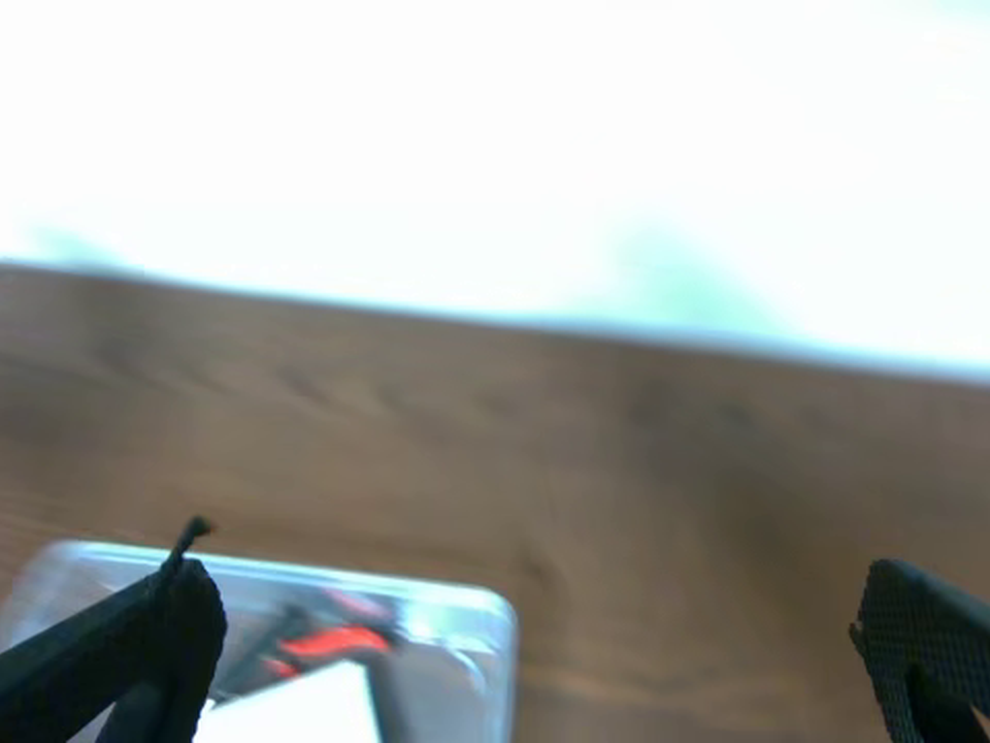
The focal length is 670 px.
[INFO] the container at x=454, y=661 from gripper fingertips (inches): 17
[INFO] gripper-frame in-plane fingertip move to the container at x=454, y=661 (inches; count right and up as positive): [-2, -13]
